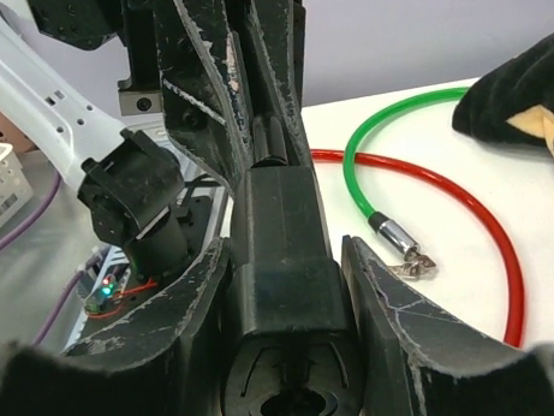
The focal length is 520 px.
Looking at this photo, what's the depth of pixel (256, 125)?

15.8 centimetres.

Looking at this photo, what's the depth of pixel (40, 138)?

45.7 centimetres.

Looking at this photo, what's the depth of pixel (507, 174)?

53.5 centimetres.

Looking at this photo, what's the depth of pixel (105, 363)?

6.2 centimetres.

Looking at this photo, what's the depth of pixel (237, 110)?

16.3 centimetres.

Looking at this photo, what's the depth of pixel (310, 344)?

9.3 centimetres.

